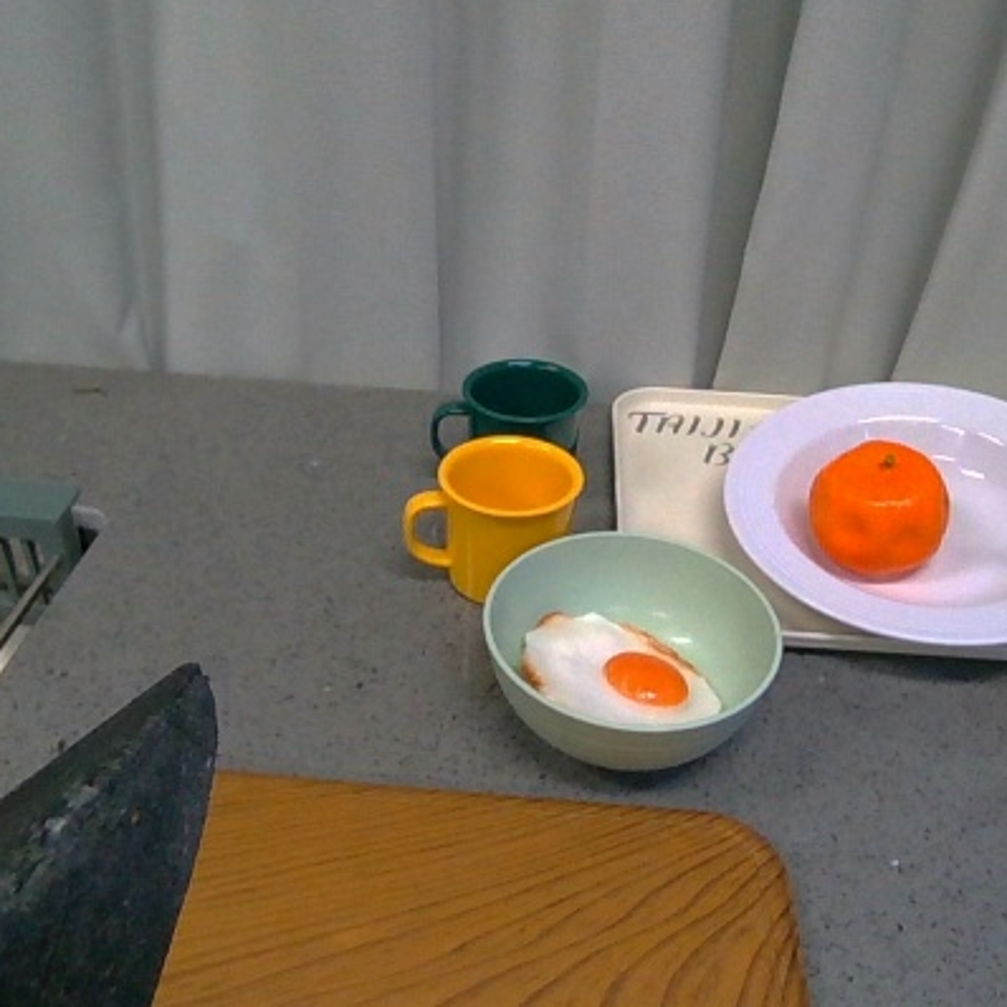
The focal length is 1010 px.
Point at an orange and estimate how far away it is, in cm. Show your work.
Position in the image: (876, 504)
Edges: (810, 508), (950, 508)
Span in the image = 950 - 810 = 140 px
Physical span ≈ 7.4 cm
Distance = focal length · physical span / span in the image = 1010 · 7.4 / 140 = 53.4 cm
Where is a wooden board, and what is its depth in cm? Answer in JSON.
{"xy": [388, 947], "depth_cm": 36.0}
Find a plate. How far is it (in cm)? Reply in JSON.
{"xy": [1000, 580], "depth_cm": 57.7}
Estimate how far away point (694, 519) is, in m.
0.62
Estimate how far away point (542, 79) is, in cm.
62.8
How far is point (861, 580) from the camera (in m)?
0.57
